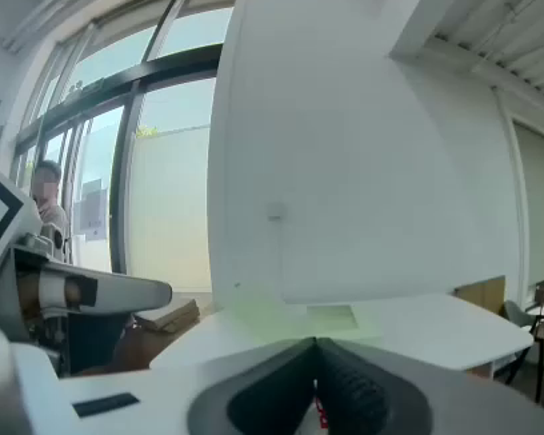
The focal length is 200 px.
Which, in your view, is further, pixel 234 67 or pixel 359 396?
pixel 234 67

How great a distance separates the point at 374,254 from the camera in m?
0.958

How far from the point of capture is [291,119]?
109.8cm

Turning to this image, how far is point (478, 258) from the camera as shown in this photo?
859 mm

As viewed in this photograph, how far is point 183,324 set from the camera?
0.851 meters

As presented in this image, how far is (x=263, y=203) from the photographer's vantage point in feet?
3.481

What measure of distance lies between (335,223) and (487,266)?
115.6 centimetres

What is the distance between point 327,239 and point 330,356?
0.954 meters

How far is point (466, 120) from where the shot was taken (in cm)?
97.4

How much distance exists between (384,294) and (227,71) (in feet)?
5.420

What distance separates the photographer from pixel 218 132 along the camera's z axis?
1.122m

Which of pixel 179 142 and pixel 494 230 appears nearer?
pixel 494 230

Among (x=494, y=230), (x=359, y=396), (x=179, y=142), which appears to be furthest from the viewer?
(x=179, y=142)

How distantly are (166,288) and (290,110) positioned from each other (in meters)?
1.174

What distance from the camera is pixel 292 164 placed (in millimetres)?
1066

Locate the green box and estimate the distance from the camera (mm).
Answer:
(299, 319), 753 mm

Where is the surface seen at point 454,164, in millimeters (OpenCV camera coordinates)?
(1151, -382, 952)

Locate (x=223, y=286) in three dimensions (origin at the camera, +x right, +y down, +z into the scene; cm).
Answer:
(-26.2, 35.1, 102.4)
